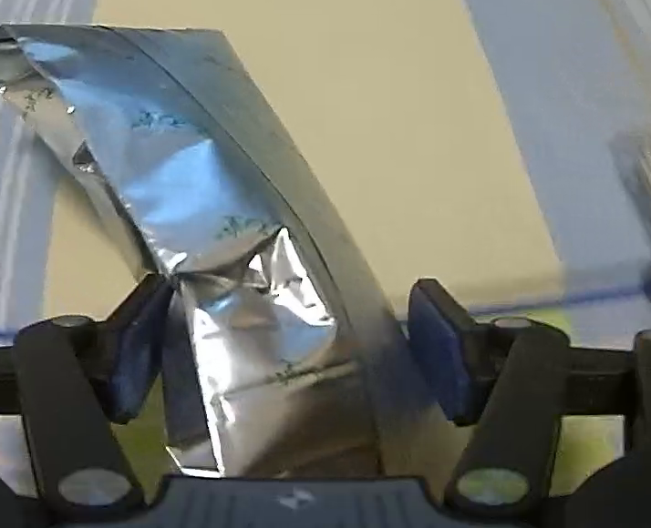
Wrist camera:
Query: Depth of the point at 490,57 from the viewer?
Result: About 24.3 cm.
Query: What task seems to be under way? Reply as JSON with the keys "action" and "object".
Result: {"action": "grasping or handling", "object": "silver foil packet"}
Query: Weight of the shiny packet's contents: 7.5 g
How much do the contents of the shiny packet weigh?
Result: The contents of the shiny packet weigh 7.5 g.
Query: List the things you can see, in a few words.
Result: foil packet, gripper jaws, patterned surface
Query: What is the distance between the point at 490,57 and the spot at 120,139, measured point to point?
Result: About 16.0 cm.
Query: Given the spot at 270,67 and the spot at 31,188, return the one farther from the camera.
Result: The spot at 270,67.
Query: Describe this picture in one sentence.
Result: A shiny silver foil packet with faint green printing sits between the black and blue jaws of a gripper, above a surface patterned in cream, blue and green.
